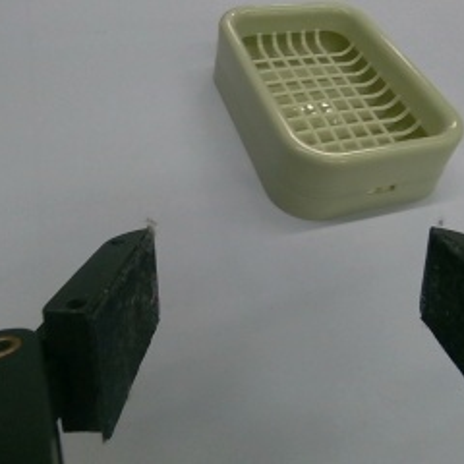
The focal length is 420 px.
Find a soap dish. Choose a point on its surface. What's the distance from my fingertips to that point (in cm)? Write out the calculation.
Where the fingertips would meet: pixel (283, 260), depth ≈ 11.4 cm
Soap dish: pixel (335, 107), depth ≈ 20.3 cm
Ahead = object depth − fingertip depth = 20.3 − 11.4 = 8.9 cm
Right of the fingertips ≈ 3.3 cm
Down from the fingertips ≈ -6.8 cm
Distance = √(ahead² + right² + down²) = √(8.9² + 3.3² + (-6.8)²) = 11.7 cm
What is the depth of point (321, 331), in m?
0.149
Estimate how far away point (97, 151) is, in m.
0.191
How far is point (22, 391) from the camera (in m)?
0.056
